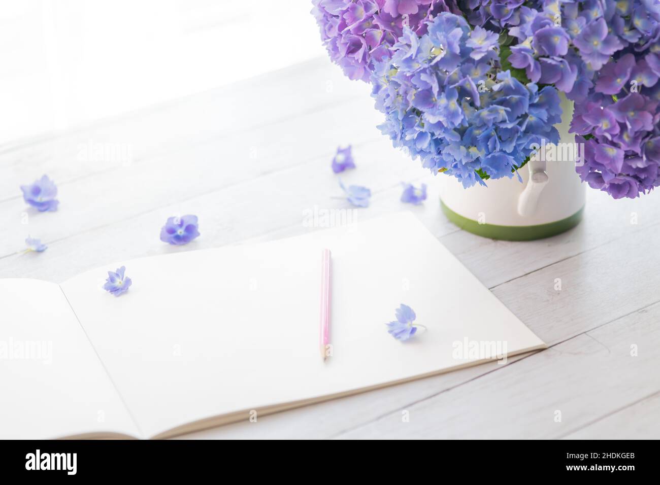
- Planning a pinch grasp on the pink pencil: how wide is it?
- About 0.6cm.
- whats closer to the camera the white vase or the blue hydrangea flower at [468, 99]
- The blue hydrangea flower.
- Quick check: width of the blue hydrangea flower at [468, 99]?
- About 13.1cm.
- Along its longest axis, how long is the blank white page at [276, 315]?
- About 30.9cm.
